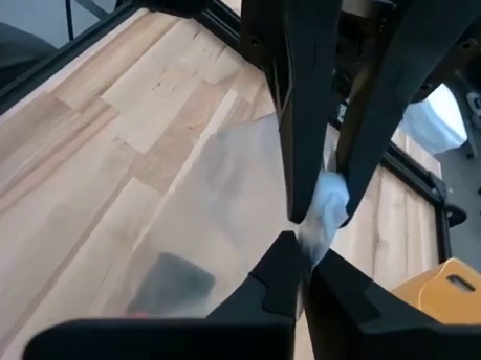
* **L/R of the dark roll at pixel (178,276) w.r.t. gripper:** left
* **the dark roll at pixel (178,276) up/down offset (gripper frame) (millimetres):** 169 down
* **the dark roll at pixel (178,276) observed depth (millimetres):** 380
